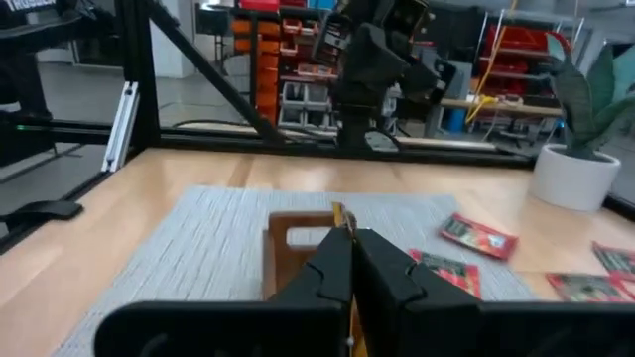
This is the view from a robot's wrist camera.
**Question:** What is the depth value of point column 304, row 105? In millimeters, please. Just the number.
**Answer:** 2420

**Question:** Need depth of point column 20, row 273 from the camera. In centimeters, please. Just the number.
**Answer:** 26

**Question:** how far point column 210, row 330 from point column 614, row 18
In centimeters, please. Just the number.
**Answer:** 569

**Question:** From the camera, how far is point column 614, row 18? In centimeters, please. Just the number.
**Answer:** 393

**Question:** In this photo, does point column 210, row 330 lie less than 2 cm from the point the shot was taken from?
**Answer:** No

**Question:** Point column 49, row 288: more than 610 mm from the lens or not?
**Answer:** No

